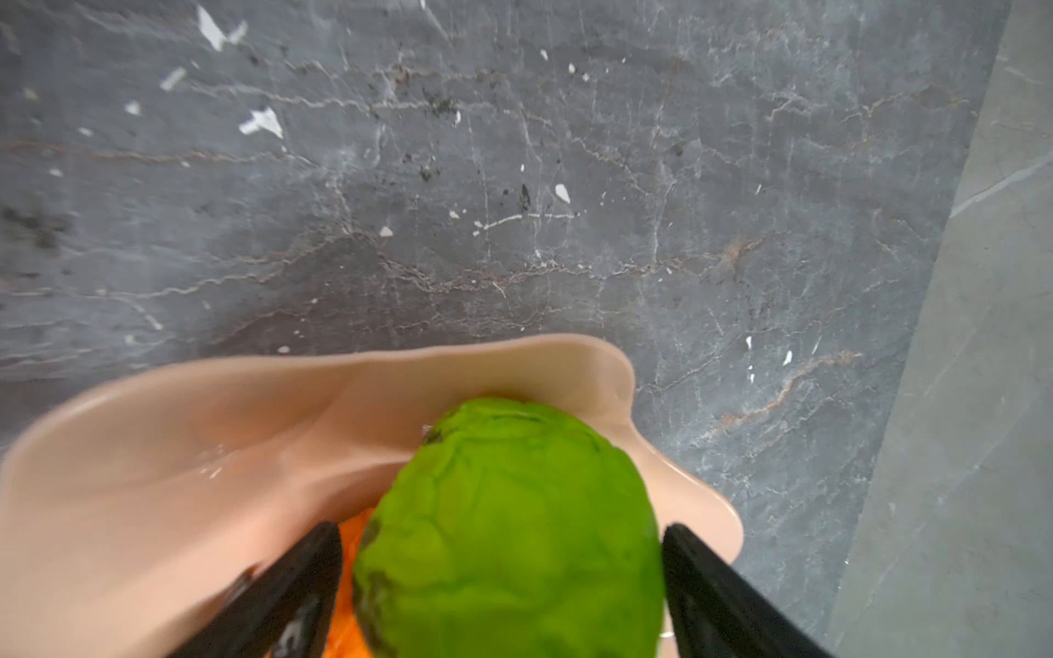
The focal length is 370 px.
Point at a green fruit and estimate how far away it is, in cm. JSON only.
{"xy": [477, 522], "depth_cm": 6.9}
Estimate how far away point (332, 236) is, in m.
0.128
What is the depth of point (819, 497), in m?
0.307
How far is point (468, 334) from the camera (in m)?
0.155
